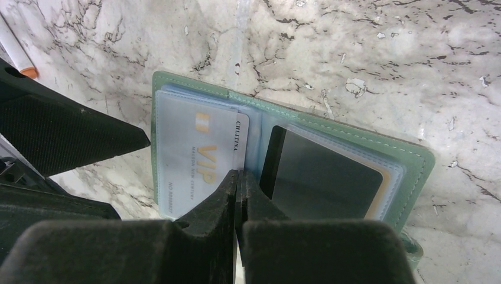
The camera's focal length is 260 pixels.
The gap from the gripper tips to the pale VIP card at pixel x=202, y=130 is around 3.4 cm.
